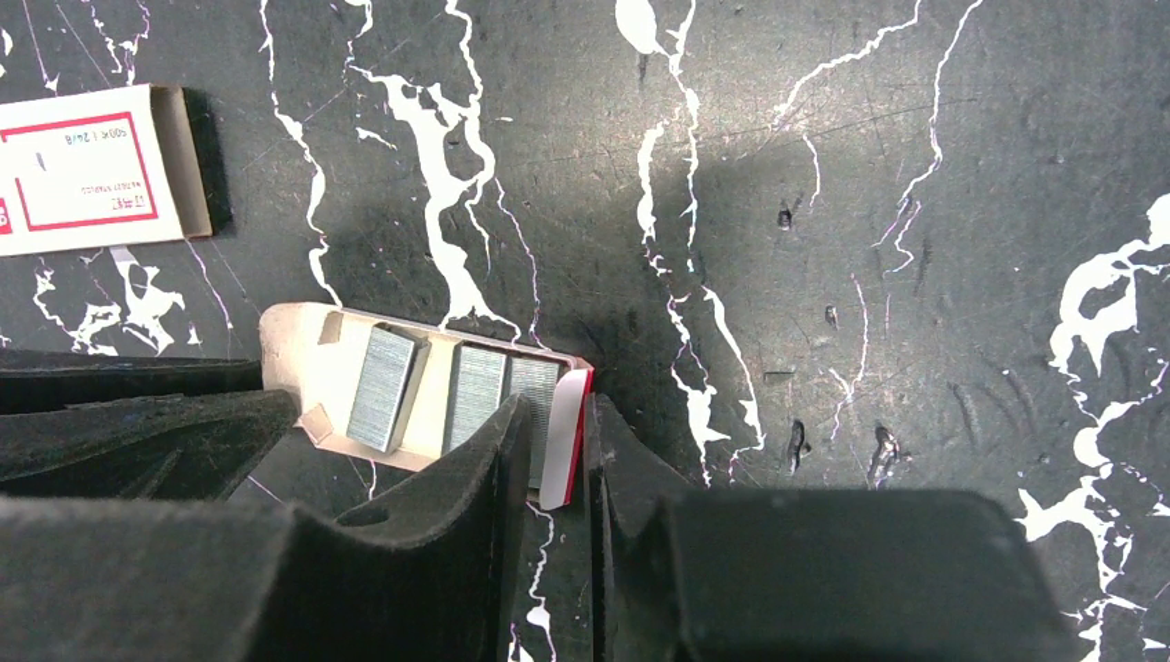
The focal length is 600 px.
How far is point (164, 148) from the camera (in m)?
0.151
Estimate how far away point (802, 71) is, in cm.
13.3
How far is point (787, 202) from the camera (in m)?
0.139
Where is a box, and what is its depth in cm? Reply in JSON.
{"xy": [100, 166], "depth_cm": 15.4}
